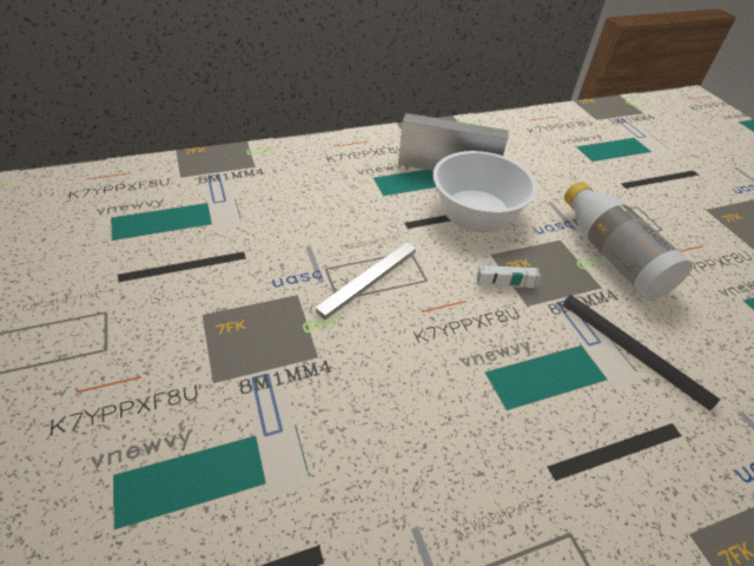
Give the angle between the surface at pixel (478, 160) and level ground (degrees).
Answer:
67 deg
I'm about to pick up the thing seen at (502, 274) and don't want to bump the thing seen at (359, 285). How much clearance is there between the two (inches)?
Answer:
2.7 inches
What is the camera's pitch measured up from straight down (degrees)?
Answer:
44 deg
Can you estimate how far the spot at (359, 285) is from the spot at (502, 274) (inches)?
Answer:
5.6 inches
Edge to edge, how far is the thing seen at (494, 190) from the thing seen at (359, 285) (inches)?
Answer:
2.4 inches
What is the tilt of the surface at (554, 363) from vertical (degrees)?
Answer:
90 deg
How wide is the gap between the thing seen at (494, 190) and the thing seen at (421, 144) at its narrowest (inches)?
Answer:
0.3 inches
